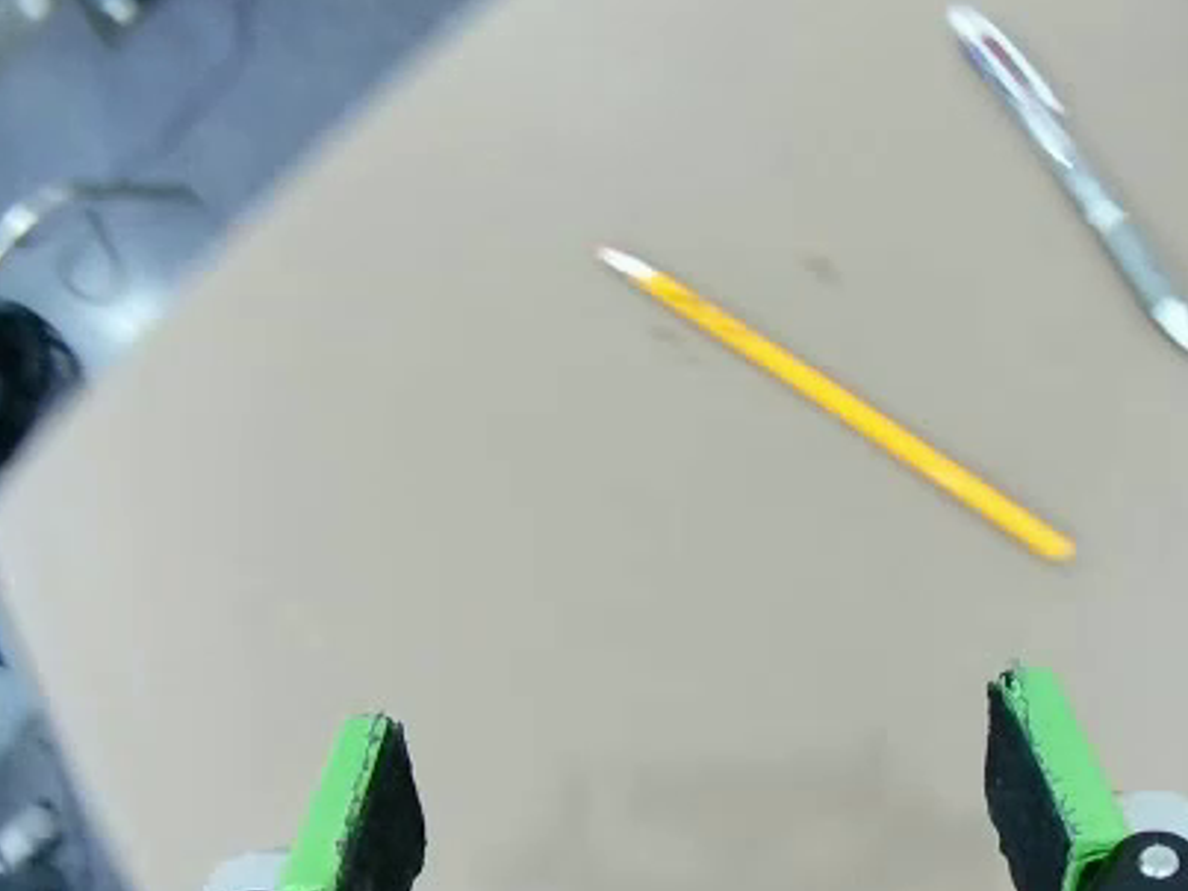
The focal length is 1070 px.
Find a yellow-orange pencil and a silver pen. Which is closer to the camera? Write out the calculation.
Yellow-orange pencil: at (1036, 532), depth ≈ 31.5 cm
Silver pen: at (994, 57), depth ≈ 35.0 cm
Comparison: 31.5 < 35.0
Closer to the camera: yellow-orange pencil
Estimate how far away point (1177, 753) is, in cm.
29.2
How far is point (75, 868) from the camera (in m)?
1.47
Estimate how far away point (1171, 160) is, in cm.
33.0
